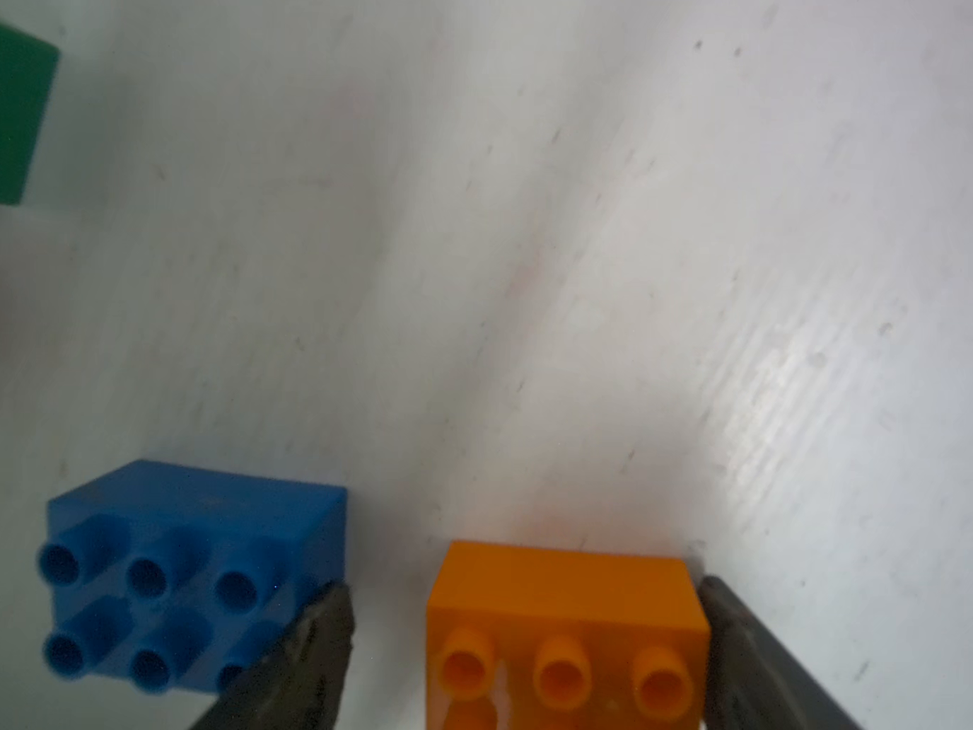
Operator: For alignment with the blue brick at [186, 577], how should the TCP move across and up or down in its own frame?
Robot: 5.9 cm to the left and 1.6 cm up.
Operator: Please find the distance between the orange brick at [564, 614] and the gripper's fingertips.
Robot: 1.9 cm.
